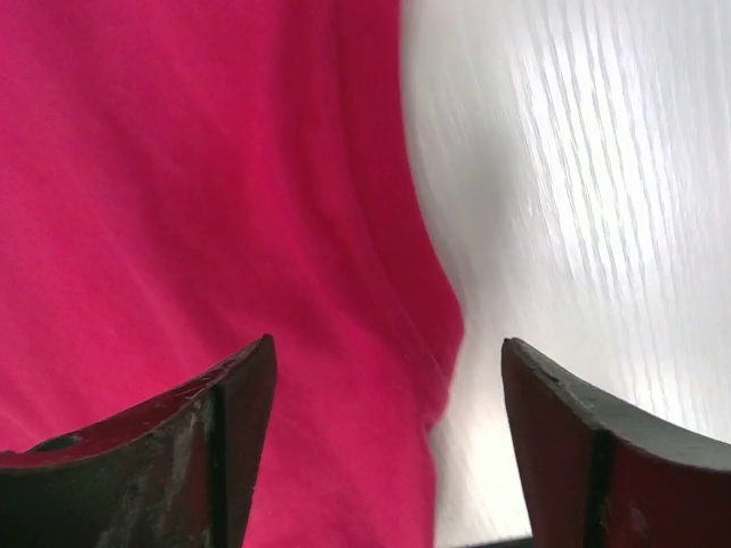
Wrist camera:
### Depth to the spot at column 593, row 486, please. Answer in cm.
roughly 7.6cm

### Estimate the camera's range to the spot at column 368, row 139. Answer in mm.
roughly 160mm

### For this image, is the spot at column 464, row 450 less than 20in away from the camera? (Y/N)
Y

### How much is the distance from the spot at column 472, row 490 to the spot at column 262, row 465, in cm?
roughly 9.3cm

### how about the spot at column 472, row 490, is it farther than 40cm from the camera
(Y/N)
N

